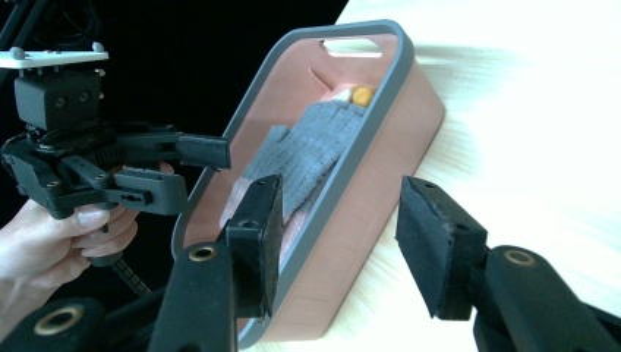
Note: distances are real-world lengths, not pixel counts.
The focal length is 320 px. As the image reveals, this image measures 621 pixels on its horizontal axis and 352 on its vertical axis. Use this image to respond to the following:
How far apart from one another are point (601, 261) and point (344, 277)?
16.0 centimetres

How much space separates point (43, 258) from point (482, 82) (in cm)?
37.4

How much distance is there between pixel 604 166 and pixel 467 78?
122 millimetres

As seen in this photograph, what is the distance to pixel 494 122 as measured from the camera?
0.792 feet

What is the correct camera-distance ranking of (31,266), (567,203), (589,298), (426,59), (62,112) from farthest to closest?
(426,59)
(31,266)
(62,112)
(567,203)
(589,298)

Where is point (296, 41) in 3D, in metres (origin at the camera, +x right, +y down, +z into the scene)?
(-0.015, -0.144, 0.342)

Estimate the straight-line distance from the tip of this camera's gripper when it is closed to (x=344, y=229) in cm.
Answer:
12.9

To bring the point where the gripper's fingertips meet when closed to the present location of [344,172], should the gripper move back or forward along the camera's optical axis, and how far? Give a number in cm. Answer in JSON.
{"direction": "forward", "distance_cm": 9.9}

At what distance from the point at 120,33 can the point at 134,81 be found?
110mm

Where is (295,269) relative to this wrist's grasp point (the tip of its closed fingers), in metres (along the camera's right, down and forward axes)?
(-0.019, 0.055, 0.099)

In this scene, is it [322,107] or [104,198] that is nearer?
[104,198]

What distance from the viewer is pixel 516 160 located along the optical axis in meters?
0.22

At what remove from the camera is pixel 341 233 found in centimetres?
23.4

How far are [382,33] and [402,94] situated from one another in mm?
55

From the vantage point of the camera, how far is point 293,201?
252mm

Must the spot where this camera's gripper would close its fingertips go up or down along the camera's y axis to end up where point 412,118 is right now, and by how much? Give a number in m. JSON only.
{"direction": "up", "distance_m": 0.050}

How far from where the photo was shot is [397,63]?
0.21 meters

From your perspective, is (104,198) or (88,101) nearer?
(104,198)

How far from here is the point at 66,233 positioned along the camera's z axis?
0.23 m

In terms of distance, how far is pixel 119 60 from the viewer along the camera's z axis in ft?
2.49

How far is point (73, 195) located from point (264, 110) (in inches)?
8.69

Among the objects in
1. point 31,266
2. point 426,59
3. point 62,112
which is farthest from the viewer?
point 426,59

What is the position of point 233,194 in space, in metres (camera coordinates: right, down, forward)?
(-0.073, 0.018, 0.305)

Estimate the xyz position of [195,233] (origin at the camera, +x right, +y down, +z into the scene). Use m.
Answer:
(-0.132, 0.067, 0.366)

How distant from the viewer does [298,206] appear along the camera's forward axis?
0.832 feet

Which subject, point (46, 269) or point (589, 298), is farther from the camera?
point (46, 269)

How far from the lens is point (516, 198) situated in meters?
0.21
